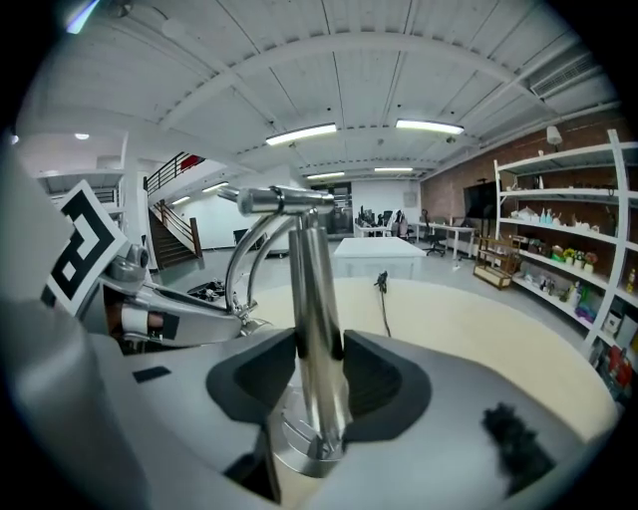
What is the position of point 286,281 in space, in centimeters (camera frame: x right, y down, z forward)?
(-67.7, 44.4, 279.5)

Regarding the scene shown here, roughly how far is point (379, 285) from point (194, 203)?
702.8 cm

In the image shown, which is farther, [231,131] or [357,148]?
[357,148]

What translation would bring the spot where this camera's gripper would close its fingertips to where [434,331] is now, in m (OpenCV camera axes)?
(0.263, 0.114, 0.170)

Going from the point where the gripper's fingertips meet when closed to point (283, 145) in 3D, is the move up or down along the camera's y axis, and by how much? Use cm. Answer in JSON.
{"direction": "up", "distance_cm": 288.3}

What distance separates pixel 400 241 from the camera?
51.90 inches

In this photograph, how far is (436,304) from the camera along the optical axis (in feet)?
1.22

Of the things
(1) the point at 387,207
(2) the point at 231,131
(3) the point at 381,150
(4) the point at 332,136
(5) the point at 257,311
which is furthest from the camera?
(1) the point at 387,207

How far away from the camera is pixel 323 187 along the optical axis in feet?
17.00

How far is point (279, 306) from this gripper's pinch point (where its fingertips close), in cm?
36.5

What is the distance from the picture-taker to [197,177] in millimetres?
3539

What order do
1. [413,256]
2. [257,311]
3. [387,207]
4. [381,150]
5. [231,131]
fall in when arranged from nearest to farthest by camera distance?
[257,311] < [413,256] < [231,131] < [381,150] < [387,207]

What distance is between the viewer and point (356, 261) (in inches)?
39.04

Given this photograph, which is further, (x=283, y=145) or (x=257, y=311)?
(x=283, y=145)

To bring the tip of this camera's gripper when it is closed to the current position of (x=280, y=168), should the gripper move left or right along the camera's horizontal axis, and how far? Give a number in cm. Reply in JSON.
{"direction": "left", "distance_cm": 130.5}

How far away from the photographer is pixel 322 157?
13.899ft

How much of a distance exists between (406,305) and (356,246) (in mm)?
874

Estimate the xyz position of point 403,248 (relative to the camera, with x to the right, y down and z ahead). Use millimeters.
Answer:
(606, -72, 1043)

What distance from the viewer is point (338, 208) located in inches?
207.32

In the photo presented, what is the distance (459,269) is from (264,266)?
4540 mm

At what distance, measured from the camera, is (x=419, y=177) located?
4739mm

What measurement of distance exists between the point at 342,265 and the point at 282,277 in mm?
2246

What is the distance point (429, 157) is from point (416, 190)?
1.28m

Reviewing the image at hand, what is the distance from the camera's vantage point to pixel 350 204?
519.1 centimetres

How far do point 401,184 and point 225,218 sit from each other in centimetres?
645.9

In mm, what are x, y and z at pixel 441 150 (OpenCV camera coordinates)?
(3513, -3176, 3171)
